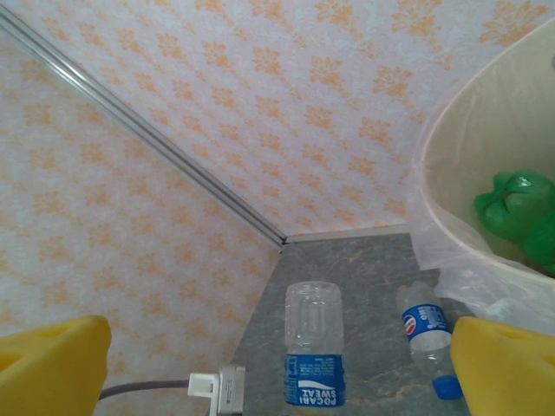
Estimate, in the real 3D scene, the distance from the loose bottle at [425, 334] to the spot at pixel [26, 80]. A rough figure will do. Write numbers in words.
eighty-eight centimetres
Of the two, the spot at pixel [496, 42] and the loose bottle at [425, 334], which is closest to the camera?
the spot at pixel [496, 42]
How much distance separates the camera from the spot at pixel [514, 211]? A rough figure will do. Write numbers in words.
twenty-eight centimetres
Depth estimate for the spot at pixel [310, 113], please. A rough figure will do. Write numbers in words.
fifty-seven centimetres
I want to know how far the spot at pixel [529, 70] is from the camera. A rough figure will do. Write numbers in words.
thirty-one centimetres
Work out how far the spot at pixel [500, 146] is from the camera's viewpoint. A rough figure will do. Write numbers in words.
thirty-three centimetres
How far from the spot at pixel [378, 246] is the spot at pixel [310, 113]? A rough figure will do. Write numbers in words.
thirty-one centimetres
